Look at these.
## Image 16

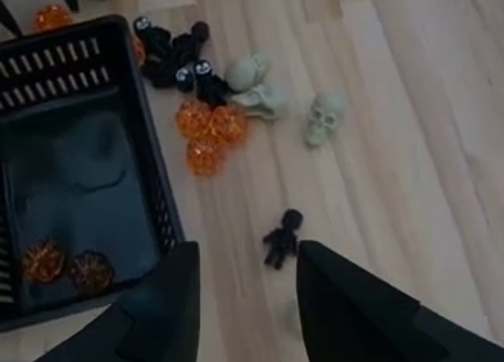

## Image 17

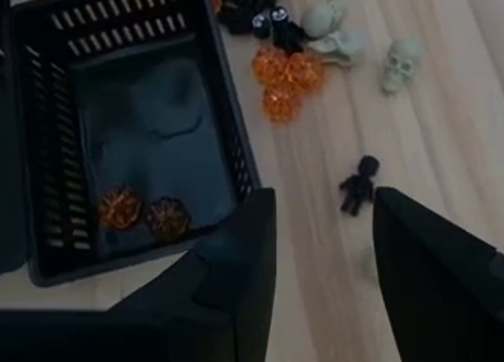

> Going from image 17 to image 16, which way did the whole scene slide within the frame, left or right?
Left
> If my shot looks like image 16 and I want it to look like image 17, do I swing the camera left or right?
Left
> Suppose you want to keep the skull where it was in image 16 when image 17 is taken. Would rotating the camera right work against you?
No
